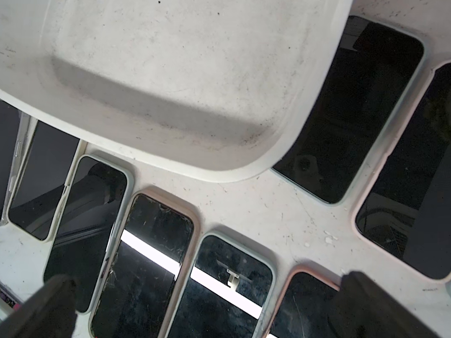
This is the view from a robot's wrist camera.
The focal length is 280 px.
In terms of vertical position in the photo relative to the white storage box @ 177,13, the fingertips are further down.
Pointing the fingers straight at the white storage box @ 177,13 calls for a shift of 3.3 cm left and 5.5 cm up.
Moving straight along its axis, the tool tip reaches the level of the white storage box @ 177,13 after 26.9 cm.
